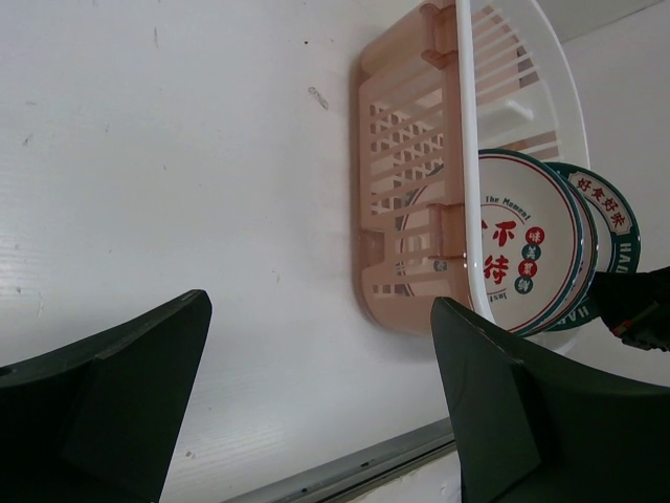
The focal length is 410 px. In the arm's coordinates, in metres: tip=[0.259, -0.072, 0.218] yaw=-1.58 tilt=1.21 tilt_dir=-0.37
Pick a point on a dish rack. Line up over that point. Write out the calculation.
Dish rack: pixel (452, 72)
Spot straight below the gripper: (133, 313)
Error right in the image ≈ 0.189 m
Error up in the image ≈ 0.207 m
Image right, in the arm's axes = (cos(yaw), sin(yaw)) = (cos(-1.58), sin(-1.58)) = (-0.009, -1.000)
Image up, in the arm's axes = (-sin(yaw), cos(yaw)) = (1.000, -0.009)
Move = error right × image right + error up × image up = 0.189 × (-0.009, -1.000) + 0.207 × (1.000, -0.009) = (0.205, -0.191) m
Target = tip + move = (0.259, -0.072) + (0.205, -0.191) = (0.464, -0.263) m
Length of the move = √(0.205² + (-0.191)²) = 0.280 m
Lined up before the move (within 0.02 m)? 0.280 ≥ 0.02, so no
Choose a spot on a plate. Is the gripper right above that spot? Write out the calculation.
Plate: pixel (618, 230)
Spot straight below the gripper: (133, 313)
Error right in the image ≈ 0.409 m
Error up in the image ≈ 0.097 m
Image right, in the arm's axes = (cos(yaw), sin(yaw)) = (cos(-1.58), sin(-1.58)) = (-0.009, -1.000)
Image up, in the arm's axes = (-sin(yaw), cos(yaw)) = (1.000, -0.009)
Move = error right × image right + error up × image up = 0.409 × (-0.009, -1.000) + 0.097 × (1.000, -0.009) = (0.093, -0.410) m
Target = tip + move = (0.259, -0.072) + (0.093, -0.410) = (0.352, -0.482) m
Length of the move = √(0.093² + (-0.410)²) = 0.420 m
Lined up (within 0.02 m)? 0.420 ≥ 0.02, so no
